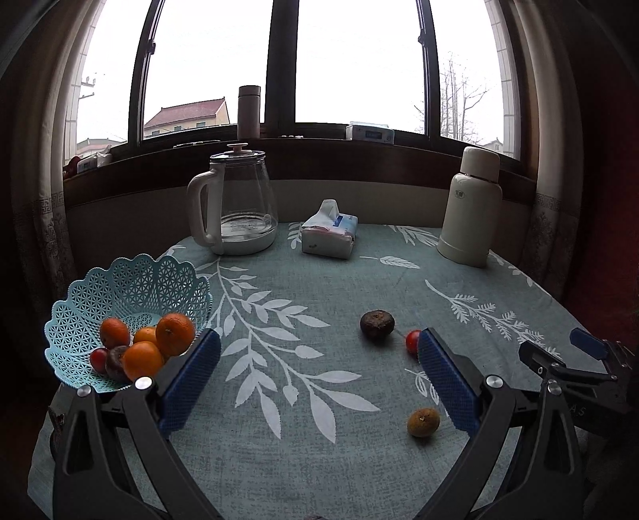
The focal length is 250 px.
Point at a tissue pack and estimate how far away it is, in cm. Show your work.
Pixel: (328, 236)
Opposite edges: (302, 223), (356, 232)
Size in the image = √((356 − 302)² + (232 − 223)²) = 55 px
Actual size ≈ 10.2 cm
Depth = focal length × actual size / size in the image = 250 × 10.2 / 55 = 46.4 cm
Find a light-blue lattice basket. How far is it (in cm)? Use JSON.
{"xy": [120, 288], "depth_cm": 25.6}
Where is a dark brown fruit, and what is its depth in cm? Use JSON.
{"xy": [376, 323], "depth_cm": 26.1}
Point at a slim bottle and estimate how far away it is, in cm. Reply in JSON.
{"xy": [249, 110], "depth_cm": 55.7}
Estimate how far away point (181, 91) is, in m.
0.612
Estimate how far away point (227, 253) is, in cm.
45.0
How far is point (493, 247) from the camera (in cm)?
79.6
